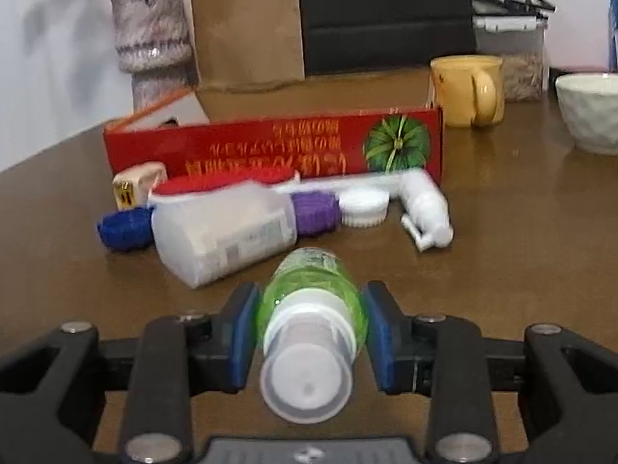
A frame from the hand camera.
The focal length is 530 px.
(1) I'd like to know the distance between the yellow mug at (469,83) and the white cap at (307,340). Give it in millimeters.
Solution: Close to 564 millimeters.
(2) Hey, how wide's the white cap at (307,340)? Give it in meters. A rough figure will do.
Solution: roughly 0.02 meters
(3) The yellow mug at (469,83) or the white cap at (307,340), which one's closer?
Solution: That's the white cap.
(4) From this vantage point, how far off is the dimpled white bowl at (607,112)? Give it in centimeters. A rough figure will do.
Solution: I'd say 46 centimeters.
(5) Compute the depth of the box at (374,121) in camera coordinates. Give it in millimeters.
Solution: 460 millimeters.
